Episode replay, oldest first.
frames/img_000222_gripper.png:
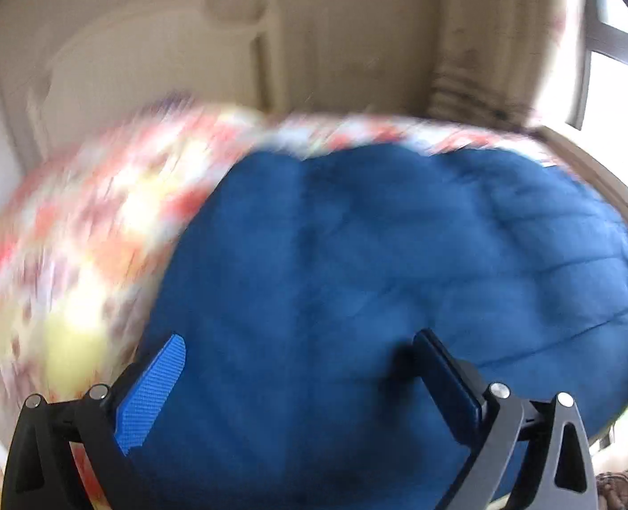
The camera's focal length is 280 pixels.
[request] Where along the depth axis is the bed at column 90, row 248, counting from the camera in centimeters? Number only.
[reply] 19.4
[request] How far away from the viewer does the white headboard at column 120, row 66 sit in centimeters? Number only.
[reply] 81.3
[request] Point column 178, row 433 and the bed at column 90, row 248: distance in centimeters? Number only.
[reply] 20.2
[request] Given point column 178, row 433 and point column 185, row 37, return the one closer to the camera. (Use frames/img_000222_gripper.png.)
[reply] point column 178, row 433
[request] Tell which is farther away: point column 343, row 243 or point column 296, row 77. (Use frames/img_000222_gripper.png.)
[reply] point column 296, row 77
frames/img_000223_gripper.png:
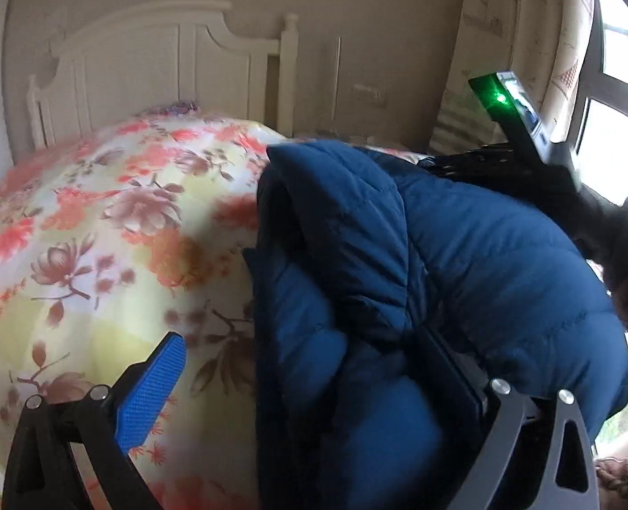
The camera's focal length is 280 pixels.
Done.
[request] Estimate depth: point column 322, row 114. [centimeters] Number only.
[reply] 114.8
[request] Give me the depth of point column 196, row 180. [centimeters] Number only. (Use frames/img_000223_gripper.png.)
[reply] 29.2
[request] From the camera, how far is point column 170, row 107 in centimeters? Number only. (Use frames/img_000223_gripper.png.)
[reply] 84.4
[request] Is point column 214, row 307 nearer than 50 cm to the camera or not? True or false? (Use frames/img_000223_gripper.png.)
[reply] true
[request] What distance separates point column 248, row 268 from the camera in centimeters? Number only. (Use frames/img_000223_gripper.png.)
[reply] 23.2
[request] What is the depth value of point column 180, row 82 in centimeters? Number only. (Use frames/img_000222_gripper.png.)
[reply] 94.6
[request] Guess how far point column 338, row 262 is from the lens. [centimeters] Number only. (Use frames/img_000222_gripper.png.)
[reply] 14.4
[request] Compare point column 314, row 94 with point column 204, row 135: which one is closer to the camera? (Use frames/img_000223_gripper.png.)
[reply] point column 204, row 135
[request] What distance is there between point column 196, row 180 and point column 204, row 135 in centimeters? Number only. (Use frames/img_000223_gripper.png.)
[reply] 14.9
